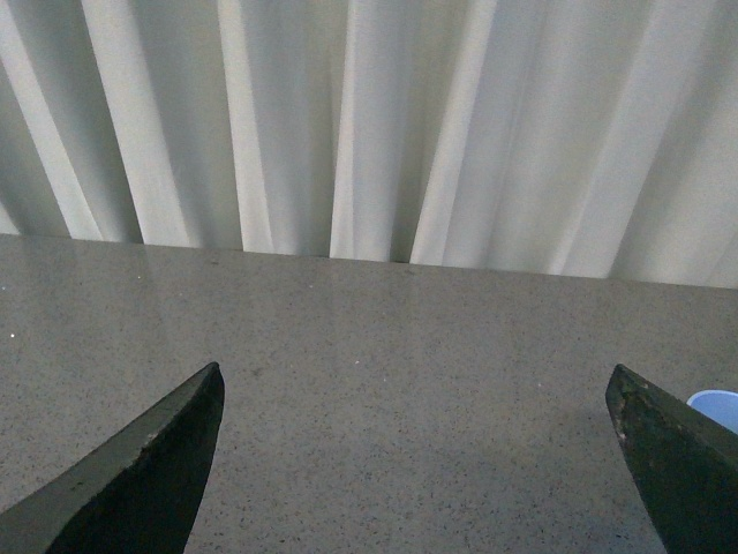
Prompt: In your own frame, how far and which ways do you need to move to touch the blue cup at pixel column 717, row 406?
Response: Right 9.5 inches; down 6.7 inches; forward 6.3 inches

